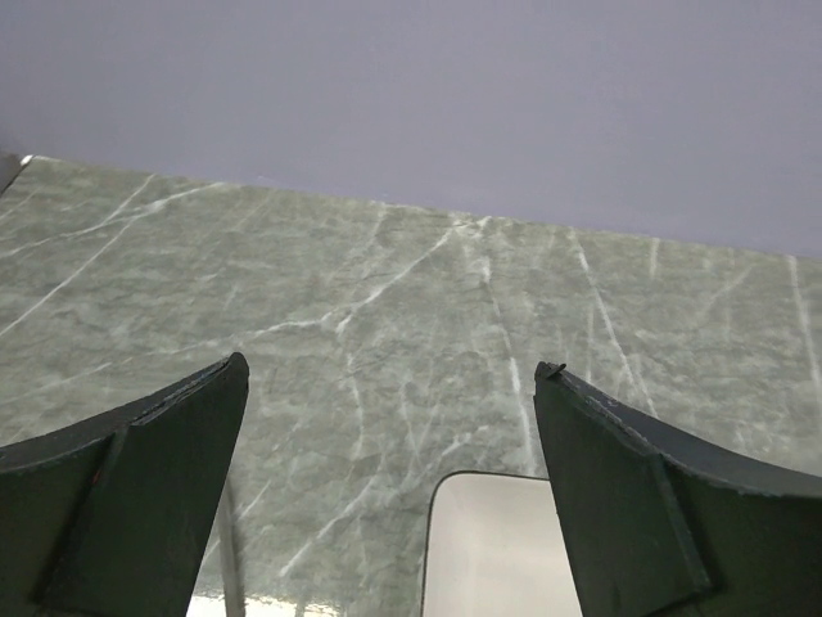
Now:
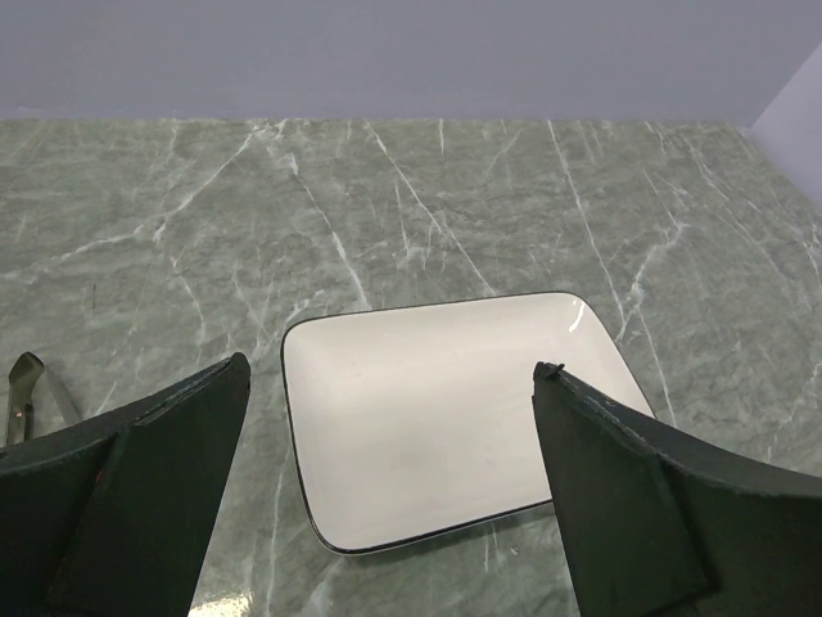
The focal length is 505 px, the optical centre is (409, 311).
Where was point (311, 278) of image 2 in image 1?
[478, 408]
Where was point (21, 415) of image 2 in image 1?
hidden
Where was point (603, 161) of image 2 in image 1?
out of view
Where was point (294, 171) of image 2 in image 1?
[486, 278]
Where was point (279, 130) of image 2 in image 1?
[480, 228]
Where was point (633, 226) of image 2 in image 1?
out of view
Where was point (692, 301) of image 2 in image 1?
out of view
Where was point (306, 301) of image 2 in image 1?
[467, 435]
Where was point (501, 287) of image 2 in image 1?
hidden
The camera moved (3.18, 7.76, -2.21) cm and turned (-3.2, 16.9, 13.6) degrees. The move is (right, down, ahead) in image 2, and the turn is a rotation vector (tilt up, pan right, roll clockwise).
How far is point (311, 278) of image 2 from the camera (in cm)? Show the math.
Match in image 1: (478, 408)
Lens distortion: small
Corrected for the turn = (478, 408) rotated by (3.2, -16.9, -13.6) degrees = (347, 378)
Disparity in y = 378 - 278 = 100 px
Pixels from centre = 378 - 311 = 67 px
Depth = (focal length * move down - pixels from centre * move ahead) / disparity = (505 * 7.76 - 67 * (-2.21)) / 100 = (3918.8 - (-148.07)) / 100 = 4066.87 / 100 = 40.7 cm
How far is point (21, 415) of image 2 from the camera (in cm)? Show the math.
Match in image 1: hidden, so can't triangulate
Depth: about 29.7 cm
